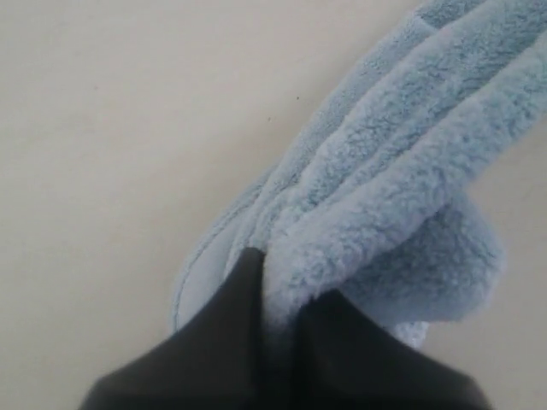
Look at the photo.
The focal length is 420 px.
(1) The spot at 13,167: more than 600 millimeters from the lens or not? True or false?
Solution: False
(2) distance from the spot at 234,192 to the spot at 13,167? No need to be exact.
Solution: 170 millimeters
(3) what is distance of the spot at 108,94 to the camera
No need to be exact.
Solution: 311 millimeters
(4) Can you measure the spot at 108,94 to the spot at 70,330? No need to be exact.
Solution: 168 millimeters
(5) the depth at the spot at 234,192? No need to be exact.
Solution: 284 millimeters
